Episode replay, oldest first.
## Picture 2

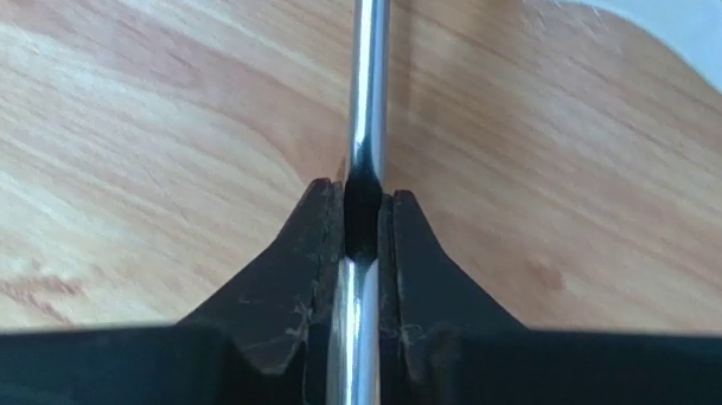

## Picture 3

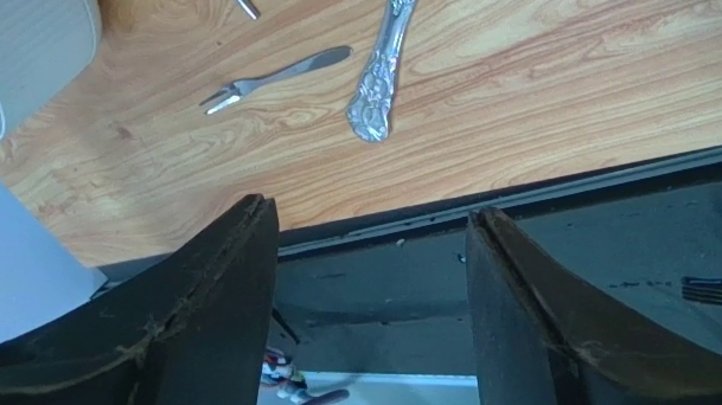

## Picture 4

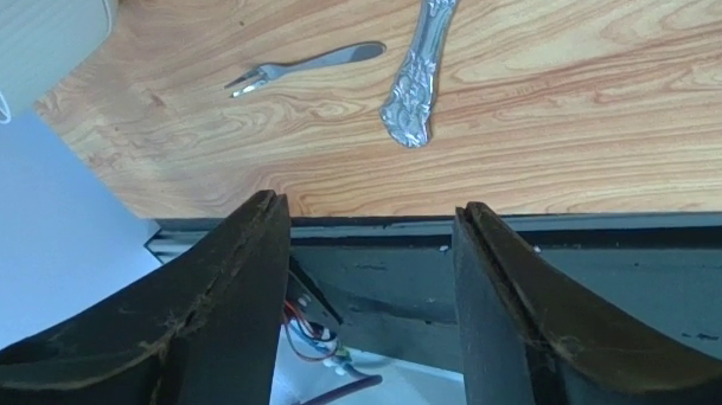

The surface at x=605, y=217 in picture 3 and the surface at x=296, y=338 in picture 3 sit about 36.3 centimetres from each other.
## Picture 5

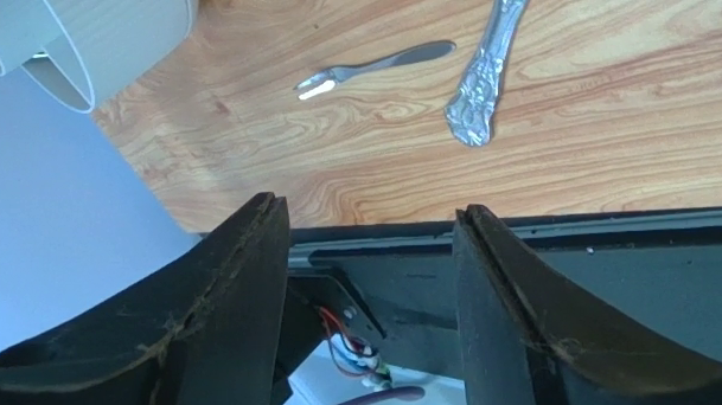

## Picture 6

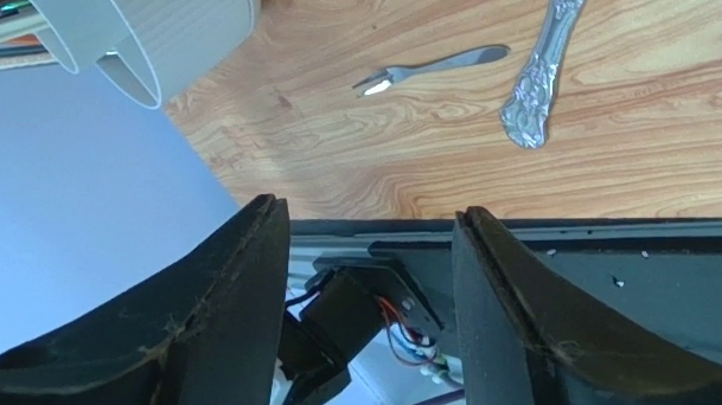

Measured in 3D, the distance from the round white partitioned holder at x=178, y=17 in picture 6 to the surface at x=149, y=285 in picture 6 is 33.0 centimetres.
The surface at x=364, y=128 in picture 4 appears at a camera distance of 37.5 centimetres.
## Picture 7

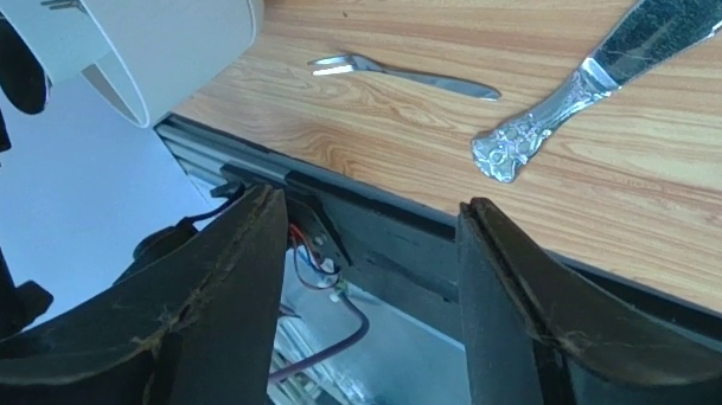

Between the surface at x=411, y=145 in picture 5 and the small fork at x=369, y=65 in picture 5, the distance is 5.4 centimetres.
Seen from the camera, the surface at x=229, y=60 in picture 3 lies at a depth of 43.2 centimetres.
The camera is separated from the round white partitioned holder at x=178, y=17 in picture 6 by 40.1 centimetres.
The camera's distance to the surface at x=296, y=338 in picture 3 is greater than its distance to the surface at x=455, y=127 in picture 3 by 29.1 centimetres.
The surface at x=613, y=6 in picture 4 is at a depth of 21.9 centimetres.
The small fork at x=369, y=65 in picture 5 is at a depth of 38.5 centimetres.
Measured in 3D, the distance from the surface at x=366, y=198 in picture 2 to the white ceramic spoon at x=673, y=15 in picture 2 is 6.5 centimetres.
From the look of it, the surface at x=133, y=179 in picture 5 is 90.8 centimetres from the camera.
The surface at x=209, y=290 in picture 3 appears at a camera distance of 9.6 centimetres.
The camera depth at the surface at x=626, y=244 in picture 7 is 32.0 centimetres.
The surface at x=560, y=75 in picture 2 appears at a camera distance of 14.7 centimetres.
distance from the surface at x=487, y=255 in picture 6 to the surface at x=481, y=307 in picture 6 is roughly 1.0 centimetres
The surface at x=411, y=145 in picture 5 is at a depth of 41.5 centimetres.
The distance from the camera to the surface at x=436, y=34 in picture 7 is 31.7 centimetres.
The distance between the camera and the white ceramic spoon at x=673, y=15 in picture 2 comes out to 13.3 centimetres.
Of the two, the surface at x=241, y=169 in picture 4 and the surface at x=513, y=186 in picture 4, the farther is the surface at x=241, y=169 in picture 4.
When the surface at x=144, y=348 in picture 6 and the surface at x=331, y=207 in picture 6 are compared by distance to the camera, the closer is the surface at x=144, y=348 in picture 6.
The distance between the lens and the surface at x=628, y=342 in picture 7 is 7.6 centimetres.
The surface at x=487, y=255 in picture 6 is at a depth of 10.6 centimetres.
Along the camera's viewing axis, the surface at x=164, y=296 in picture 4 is 9.3 centimetres out.
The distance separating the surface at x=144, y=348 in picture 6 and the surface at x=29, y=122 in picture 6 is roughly 86.2 centimetres.
